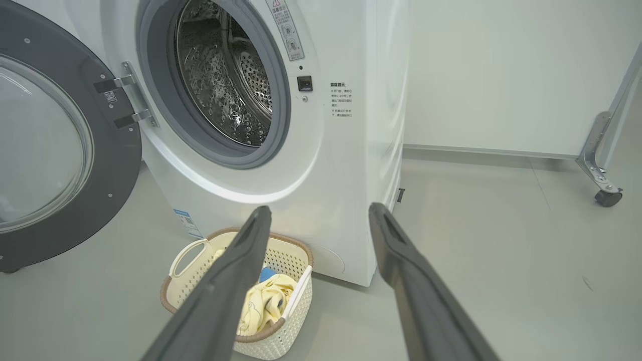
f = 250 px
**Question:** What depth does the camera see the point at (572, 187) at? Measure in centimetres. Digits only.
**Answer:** 78.5

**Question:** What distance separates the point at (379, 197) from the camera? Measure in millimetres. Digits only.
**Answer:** 496

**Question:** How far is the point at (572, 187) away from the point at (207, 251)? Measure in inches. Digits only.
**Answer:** 44.2

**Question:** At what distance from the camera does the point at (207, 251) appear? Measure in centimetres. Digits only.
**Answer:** 58.5

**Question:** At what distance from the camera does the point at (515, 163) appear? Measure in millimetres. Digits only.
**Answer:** 941

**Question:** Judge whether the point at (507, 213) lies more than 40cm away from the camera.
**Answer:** yep

